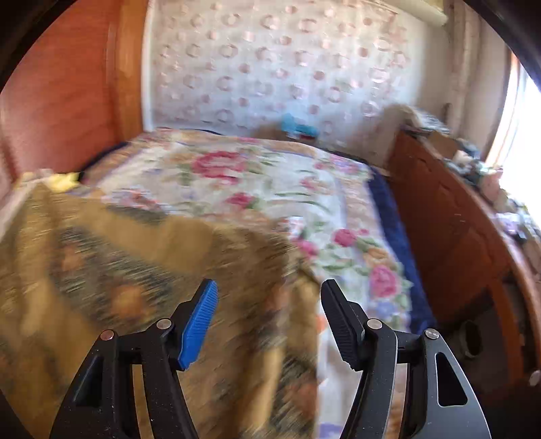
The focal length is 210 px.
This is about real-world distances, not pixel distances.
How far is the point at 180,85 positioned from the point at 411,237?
89.21 inches

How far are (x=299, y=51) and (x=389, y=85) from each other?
2.653 ft

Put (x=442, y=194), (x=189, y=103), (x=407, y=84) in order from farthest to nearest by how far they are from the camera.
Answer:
1. (x=189, y=103)
2. (x=407, y=84)
3. (x=442, y=194)

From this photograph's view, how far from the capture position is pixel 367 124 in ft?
4.980

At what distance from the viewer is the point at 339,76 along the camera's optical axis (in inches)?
50.88

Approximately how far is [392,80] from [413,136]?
56.2 centimetres

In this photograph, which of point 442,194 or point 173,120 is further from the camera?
point 173,120

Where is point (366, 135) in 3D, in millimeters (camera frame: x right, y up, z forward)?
(868, 843, 1584)

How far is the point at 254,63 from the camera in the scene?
1.324 meters

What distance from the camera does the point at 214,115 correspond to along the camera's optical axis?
1666mm

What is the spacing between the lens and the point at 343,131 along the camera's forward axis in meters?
1.609

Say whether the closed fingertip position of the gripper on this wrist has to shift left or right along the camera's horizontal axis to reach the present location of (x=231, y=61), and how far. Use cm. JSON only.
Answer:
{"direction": "left", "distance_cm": 32.3}

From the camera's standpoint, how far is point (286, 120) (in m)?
1.644

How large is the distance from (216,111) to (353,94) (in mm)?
1220

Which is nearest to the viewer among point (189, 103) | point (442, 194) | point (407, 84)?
point (442, 194)

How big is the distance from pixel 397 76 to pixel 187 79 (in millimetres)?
1876

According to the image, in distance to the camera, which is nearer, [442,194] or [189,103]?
[442,194]

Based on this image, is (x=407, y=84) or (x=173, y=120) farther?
(x=173, y=120)

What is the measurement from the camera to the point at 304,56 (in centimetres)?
123.7

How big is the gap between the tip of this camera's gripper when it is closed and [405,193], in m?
1.528

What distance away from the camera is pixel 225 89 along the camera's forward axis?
150.1cm

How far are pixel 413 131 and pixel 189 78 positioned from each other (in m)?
1.955

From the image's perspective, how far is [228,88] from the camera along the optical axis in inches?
58.87

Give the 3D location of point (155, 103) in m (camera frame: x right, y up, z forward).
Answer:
(-1.143, 1.266, 1.573)

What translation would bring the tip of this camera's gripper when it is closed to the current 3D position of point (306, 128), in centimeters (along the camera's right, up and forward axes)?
(32.2, 91.8, 151.4)

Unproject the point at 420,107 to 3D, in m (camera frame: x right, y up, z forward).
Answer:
(1.394, 1.125, 1.289)
